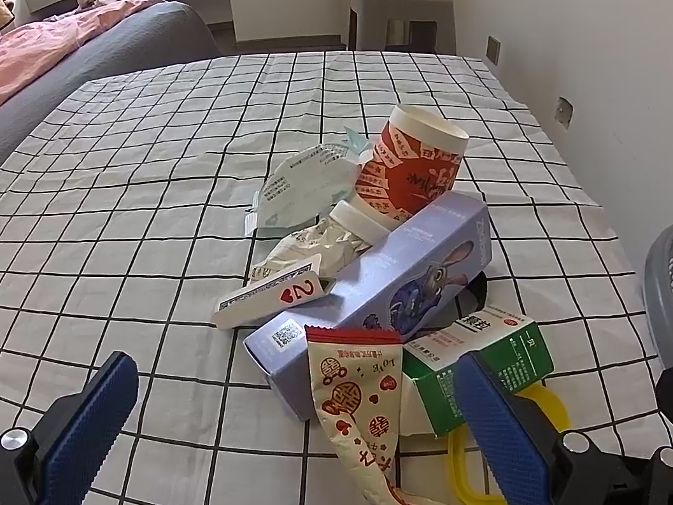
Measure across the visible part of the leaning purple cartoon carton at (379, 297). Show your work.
True size ≈ 5.1 cm
Opposite edges: (353, 261), (409, 338)
Size in the image = √((409 − 353)² + (338 − 261)²) = 95 px
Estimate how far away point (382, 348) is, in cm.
17.1
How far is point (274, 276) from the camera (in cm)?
20.8
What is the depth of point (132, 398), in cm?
10.1
